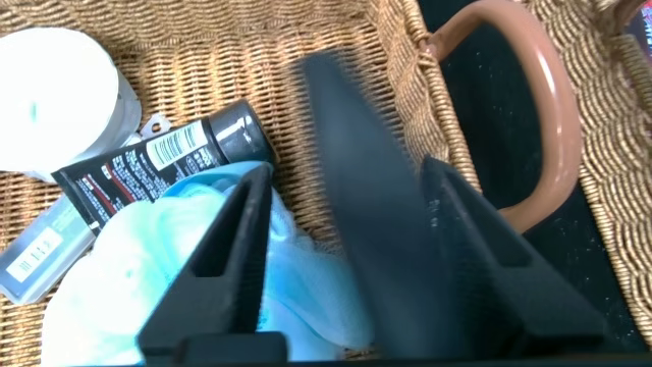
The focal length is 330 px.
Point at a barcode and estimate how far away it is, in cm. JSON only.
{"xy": [170, 147], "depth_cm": 19.8}
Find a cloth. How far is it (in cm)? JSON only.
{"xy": [116, 281], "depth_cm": 11.8}
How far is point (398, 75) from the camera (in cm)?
23.1
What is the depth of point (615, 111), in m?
0.20
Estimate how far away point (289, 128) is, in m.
0.25
